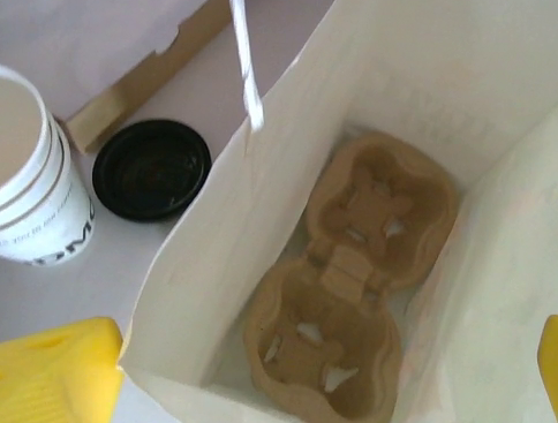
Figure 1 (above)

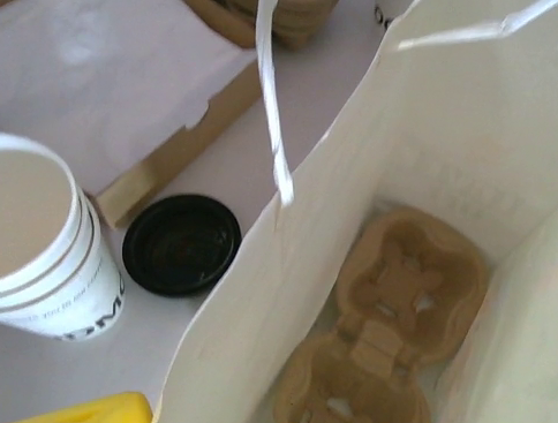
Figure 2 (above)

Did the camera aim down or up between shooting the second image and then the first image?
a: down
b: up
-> a: down
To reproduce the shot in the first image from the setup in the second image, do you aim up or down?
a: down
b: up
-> a: down
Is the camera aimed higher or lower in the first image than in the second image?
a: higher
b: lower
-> b: lower
